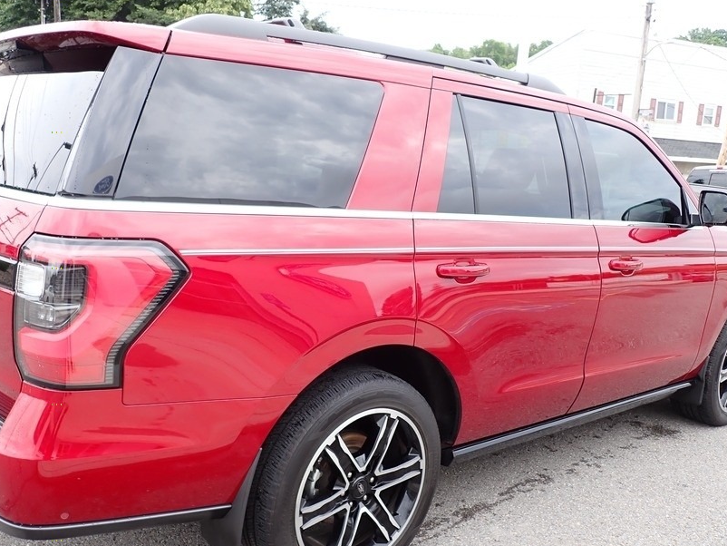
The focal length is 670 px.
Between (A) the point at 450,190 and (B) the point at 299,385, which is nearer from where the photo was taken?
(B) the point at 299,385

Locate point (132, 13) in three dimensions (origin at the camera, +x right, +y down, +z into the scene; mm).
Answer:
(-11217, -12610, 32359)

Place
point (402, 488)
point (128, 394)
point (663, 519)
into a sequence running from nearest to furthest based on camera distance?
point (128, 394) < point (402, 488) < point (663, 519)

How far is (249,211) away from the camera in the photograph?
6.58 ft

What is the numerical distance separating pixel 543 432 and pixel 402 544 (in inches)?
37.7

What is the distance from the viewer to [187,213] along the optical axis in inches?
73.9

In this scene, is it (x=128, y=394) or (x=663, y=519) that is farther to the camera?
(x=663, y=519)

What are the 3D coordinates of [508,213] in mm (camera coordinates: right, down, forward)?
(605, -246, 2814)

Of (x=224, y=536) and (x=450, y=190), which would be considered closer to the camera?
(x=224, y=536)

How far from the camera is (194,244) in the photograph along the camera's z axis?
1.85 meters

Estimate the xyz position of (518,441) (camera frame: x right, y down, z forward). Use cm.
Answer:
(71, 76, 303)

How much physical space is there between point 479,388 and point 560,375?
1.81 feet

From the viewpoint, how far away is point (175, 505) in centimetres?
196

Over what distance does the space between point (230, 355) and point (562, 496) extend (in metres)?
2.10

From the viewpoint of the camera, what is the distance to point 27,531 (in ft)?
5.79

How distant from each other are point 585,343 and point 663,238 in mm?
822

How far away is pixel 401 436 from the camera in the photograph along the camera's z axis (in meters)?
2.52

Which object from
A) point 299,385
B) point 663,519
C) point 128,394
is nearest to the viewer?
point 128,394

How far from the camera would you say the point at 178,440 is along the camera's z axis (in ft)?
6.19

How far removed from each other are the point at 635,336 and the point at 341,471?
6.08 feet

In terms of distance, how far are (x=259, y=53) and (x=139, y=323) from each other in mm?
974

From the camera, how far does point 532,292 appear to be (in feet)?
9.21

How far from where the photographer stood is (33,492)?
67.9 inches
